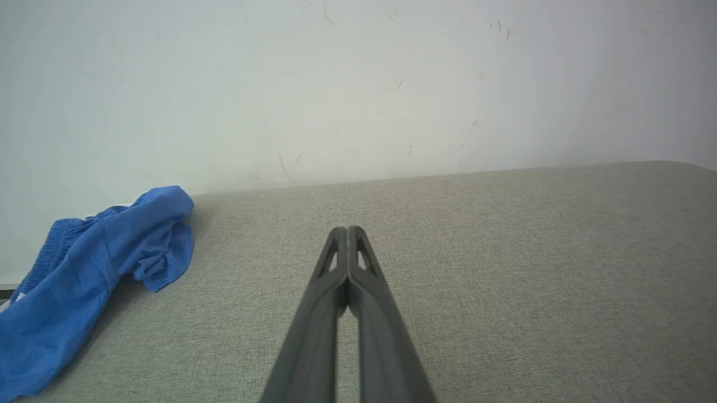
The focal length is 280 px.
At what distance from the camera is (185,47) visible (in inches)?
16.74

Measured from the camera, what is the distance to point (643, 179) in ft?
1.18

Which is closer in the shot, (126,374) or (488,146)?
(126,374)

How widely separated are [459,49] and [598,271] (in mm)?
384

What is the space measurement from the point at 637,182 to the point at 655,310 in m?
0.23

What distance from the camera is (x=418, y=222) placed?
325mm

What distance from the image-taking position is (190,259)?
0.32 meters

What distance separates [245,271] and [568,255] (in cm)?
32.7

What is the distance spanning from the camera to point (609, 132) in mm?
576

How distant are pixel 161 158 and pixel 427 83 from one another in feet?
1.76

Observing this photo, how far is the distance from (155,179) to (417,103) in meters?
0.56

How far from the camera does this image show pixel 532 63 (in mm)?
479

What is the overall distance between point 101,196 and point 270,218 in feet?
1.62

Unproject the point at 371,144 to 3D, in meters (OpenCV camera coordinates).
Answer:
(0.029, -0.101, 0.558)

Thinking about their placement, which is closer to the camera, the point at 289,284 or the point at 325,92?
the point at 289,284

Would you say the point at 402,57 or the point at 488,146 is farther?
the point at 488,146

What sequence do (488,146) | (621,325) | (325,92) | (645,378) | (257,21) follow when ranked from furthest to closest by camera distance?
(488,146) → (325,92) → (257,21) → (621,325) → (645,378)

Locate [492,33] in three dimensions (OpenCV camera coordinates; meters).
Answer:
(0.225, -0.268, 0.444)

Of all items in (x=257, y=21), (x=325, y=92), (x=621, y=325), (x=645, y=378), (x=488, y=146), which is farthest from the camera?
(x=488, y=146)

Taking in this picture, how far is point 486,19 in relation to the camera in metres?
0.43

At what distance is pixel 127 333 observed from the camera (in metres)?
0.24

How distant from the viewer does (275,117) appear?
1.667 feet

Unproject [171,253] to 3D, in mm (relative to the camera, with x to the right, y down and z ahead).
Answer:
(-207, 66, 302)
